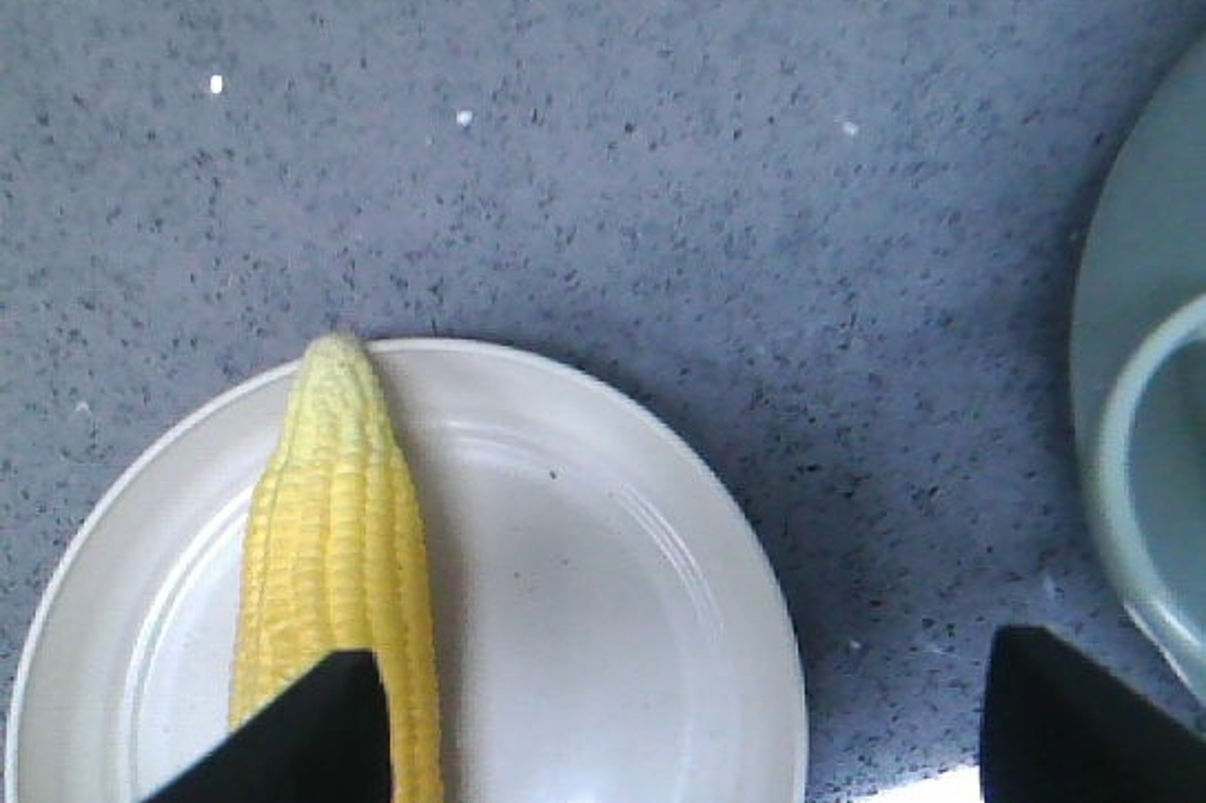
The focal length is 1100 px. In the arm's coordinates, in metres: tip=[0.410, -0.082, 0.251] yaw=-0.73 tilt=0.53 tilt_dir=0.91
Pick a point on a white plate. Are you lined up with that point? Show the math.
White plate: pixel (628, 746)
Where the gripper would land: (695, 645)
Error right in the picture ≈ -0.017 m
Error up in the picture ≈ -0.026 m
Picture right, in the arm's axes = (cos(yaw), sin(yaw)) = (cos(-0.73), sin(-0.73)) = (0.745, -0.667)
Picture up, in the arm's axes = (-sin(yaw), cos(yaw)) = (0.667, 0.745)
Move = error right × picture right + error up × picture up = -0.017 × (0.745, -0.667) + (-0.026) × (0.667, 0.745) = (-0.030, -0.008) m
Goal = tip + move = (0.410, -0.082) + (-0.030, -0.008) = (0.380, -0.090) m
Distance to move = √((-0.030)² + (-0.008)²) = 0.031 m
Lined up (within 0.02 m)? 0.031 ≥ 0.02, so no
